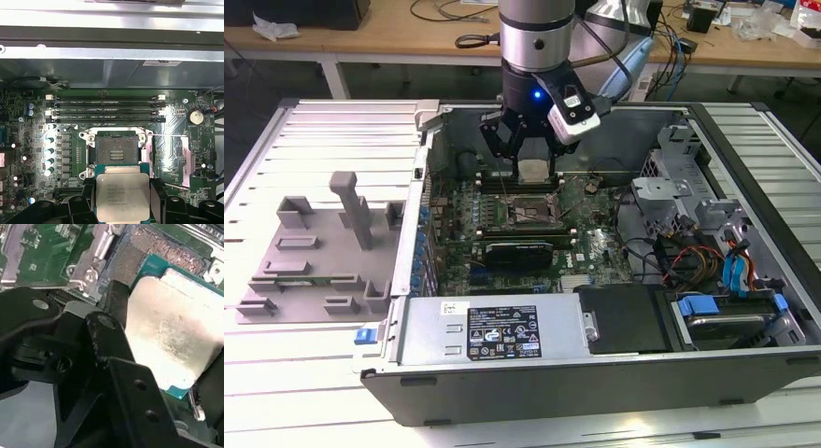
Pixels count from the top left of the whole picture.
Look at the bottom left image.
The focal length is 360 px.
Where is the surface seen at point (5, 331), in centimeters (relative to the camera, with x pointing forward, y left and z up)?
(8.9, 2.5, 0.1)

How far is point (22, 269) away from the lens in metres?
0.260

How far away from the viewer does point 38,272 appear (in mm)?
259

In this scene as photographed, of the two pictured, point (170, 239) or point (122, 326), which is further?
point (170, 239)

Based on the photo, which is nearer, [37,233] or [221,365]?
[221,365]

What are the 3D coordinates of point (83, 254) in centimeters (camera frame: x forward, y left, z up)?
(23.5, 1.8, 5.2)

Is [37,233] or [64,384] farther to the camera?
[37,233]

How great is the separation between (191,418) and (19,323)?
228 mm

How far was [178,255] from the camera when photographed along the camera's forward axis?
233 mm

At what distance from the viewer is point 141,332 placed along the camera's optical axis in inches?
5.60

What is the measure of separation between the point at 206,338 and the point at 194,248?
110 mm

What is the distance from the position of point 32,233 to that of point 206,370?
15.7cm

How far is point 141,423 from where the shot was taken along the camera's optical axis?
73 mm

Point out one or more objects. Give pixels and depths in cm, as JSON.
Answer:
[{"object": "cpu", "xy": [175, 332], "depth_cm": 14.1}]

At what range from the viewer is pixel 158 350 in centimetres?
14.6

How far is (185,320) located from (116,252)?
4.42 inches

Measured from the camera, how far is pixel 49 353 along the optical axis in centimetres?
10.5

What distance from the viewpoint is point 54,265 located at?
0.254 metres
